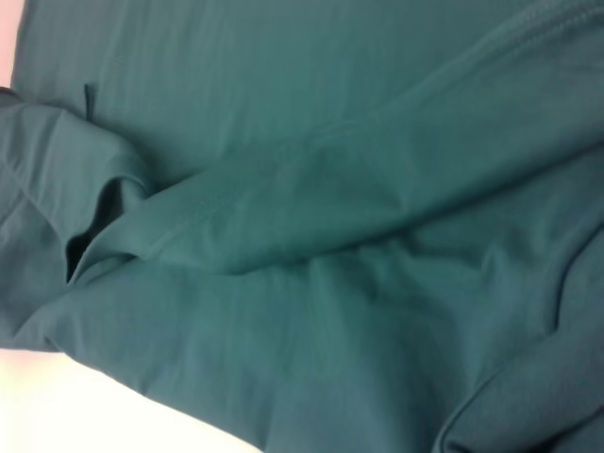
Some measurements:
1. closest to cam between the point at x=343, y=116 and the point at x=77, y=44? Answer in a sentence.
For the point at x=343, y=116 versus the point at x=77, y=44, closer to the camera is the point at x=343, y=116.
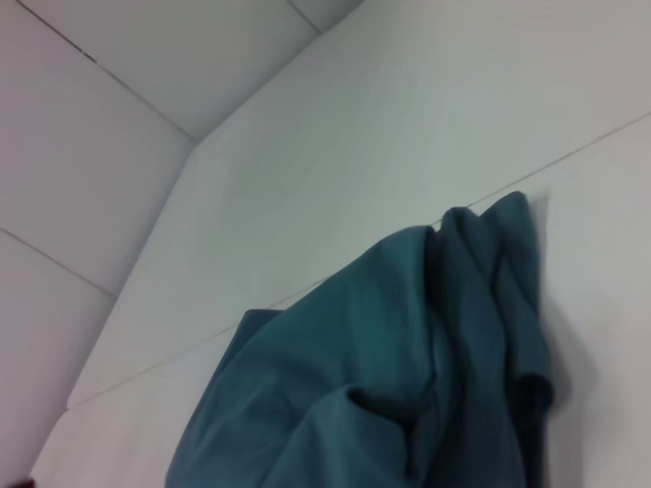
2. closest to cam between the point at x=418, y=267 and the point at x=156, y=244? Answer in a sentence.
For the point at x=418, y=267 versus the point at x=156, y=244, closer to the camera is the point at x=418, y=267.
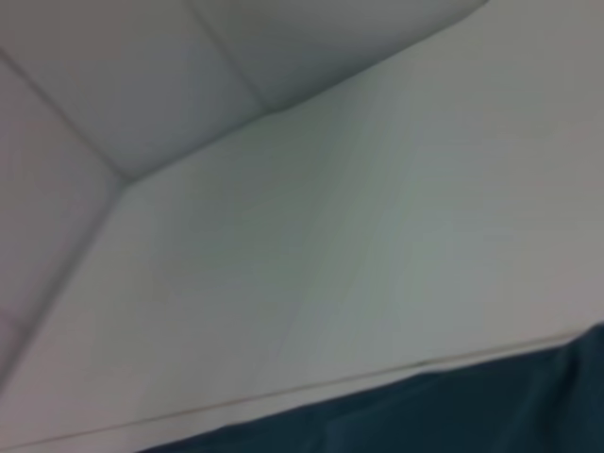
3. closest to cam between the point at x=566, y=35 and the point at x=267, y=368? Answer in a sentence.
For the point at x=566, y=35 versus the point at x=267, y=368, closer to the camera is the point at x=267, y=368.
